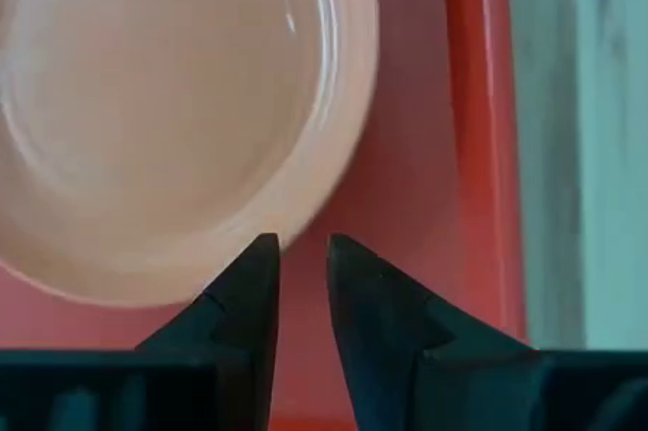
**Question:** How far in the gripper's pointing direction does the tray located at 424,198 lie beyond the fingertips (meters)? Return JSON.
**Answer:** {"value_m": 0.114}

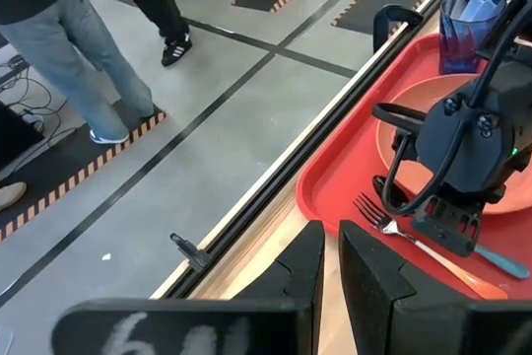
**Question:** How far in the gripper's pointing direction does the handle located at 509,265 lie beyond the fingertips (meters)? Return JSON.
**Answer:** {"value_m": 0.210}

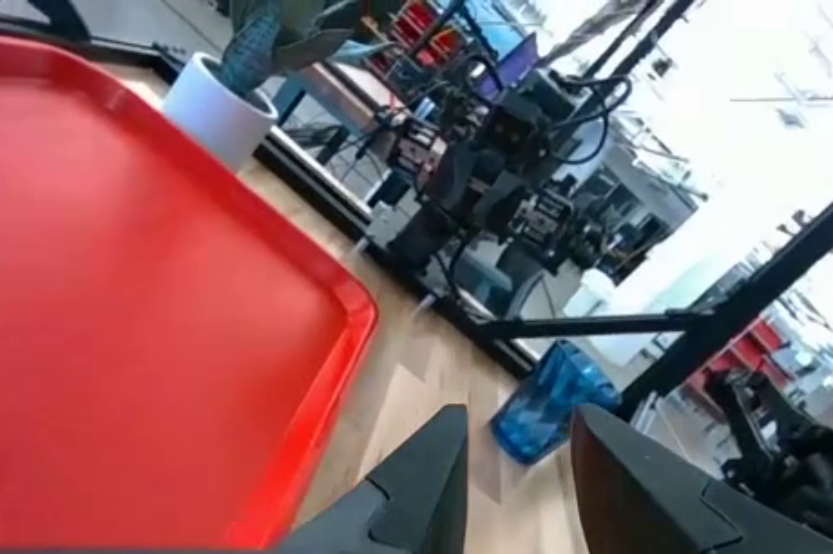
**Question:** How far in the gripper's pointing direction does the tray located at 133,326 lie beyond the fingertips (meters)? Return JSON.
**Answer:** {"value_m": 0.219}

